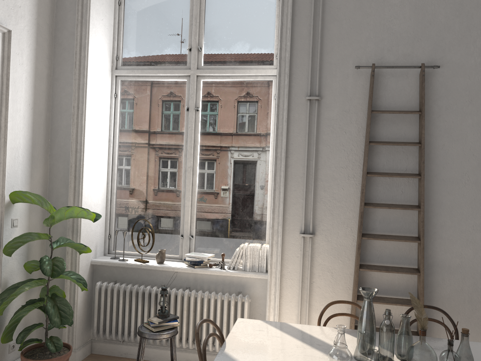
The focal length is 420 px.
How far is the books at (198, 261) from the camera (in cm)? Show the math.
Endpoints: (184, 260), (210, 261)
Actual size ≈ 25.4 cm
Apparent size = √((210 - 184)² + (261 - 260)²) = 26 px
Depth = focal length · actual size / apparent size = 420 · 25.4 / 26 = 410.3 cm
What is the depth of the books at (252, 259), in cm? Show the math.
Endpoints: (252, 243), (250, 271)
Actual size ≈ 27.3 cm
Apparent size = √((252 - 250)² + (271 - 243)²) = 28 px
Depth = focal length · actual size / apparent size = 420 · 27.3 / 28 = 409.5 cm
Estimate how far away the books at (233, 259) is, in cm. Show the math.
Endpoints: (239, 246), (227, 269)
Actual size ≈ 25.0 cm
Apparent size = √((239 - 227)² + (269 - 246)²) = 26 px
Depth = focal length · actual size / apparent size = 420 · 25.0 / 26 = 403.8 cm
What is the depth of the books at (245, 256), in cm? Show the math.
Endpoints: (246, 242), (244, 271)
Actual size ≈ 27.5 cm
Apparent size = √((246 - 244)² + (271 - 242)²) = 29 px
Depth = focal length · actual size / apparent size = 420 · 27.5 / 29 = 398.3 cm
